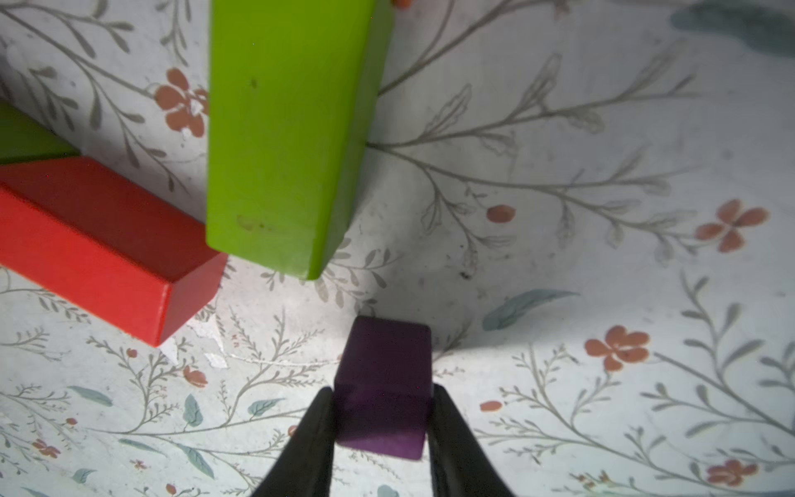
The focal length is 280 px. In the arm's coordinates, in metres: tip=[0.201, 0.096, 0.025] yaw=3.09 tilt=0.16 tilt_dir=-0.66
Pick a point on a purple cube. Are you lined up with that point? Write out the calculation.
Purple cube: at (382, 379)
Spot straight below the gripper: (387, 402)
Gap right in the image ≈ -0.001 m
Gap up in the image ≈ 0.017 m
Image right, in the arm's axes = (cos(yaw), sin(yaw)) = (cos(3.09), sin(3.09)) = (-0.999, 0.052)
Image up, in the arm's axes = (-sin(yaw), cos(yaw)) = (-0.052, -0.999)
Move = gap right × image right + gap up × image up = -0.001 × (-0.999, 0.052) + 0.017 × (-0.052, -0.999) = (0.000, -0.017) m
Target = tip + move = (0.201, 0.096) + (0.000, -0.017) = (0.201, 0.079) m
Distance to move = √(0.000² + (-0.017)²) = 0.017 m
Lined up (within 0.02 m)? 0.017 < 0.02, so yes
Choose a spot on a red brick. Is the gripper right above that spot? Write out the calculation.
Red brick: at (107, 249)
Spot straight below the gripper: (387, 402)
Gap right in the image ≈ -0.080 m
Gap up in the image ≈ 0.052 m
Image right, in the arm's axes = (cos(yaw), sin(yaw)) = (cos(3.09), sin(3.09)) = (-0.999, 0.052)
Image up, in the arm's axes = (-sin(yaw), cos(yaw)) = (-0.052, -0.999)
Move = gap right × image right + gap up × image up = -0.080 × (-0.999, 0.052) + 0.052 × (-0.052, -0.999) = (0.077, -0.056) m
Target = tip + move = (0.201, 0.096) + (0.077, -0.056) = (0.278, 0.040) m
Distance to move = √(0.077² + (-0.056)²) = 0.095 m
Lined up (within 0.02 m)? 0.095 ≥ 0.02, so no
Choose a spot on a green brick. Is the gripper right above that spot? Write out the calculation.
Green brick: at (283, 128)
Spot straight below the gripper: (387, 402)
Gap right in the image ≈ -0.020 m
Gap up in the image ≈ 0.082 m
Image right, in the arm's axes = (cos(yaw), sin(yaw)) = (cos(3.09), sin(3.09)) = (-0.999, 0.052)
Image up, in the arm's axes = (-sin(yaw), cos(yaw)) = (-0.052, -0.999)
Move = gap right × image right + gap up × image up = -0.020 × (-0.999, 0.052) + 0.082 × (-0.052, -0.999) = (0.016, -0.083) m
Target = tip + move = (0.201, 0.096) + (0.016, -0.083) = (0.217, 0.013) m
Distance to move = √(0.016² + (-0.083)²) = 0.085 m
Lined up (within 0.02 m)? 0.085 ≥ 0.02, so no
